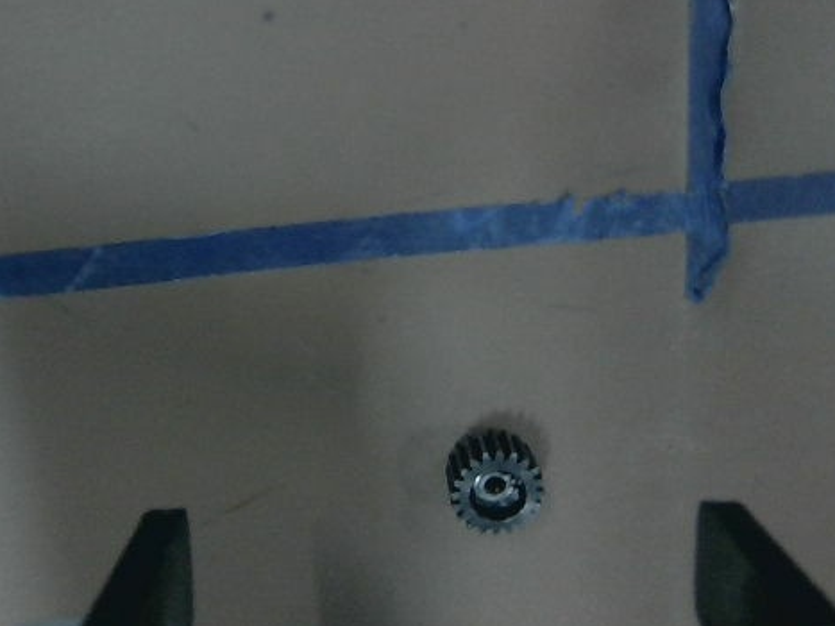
Q: How far are you from the small black toothed bearing gear at [494, 471]? Measure from the fingertips. No need to be exact.
A: about 4 cm
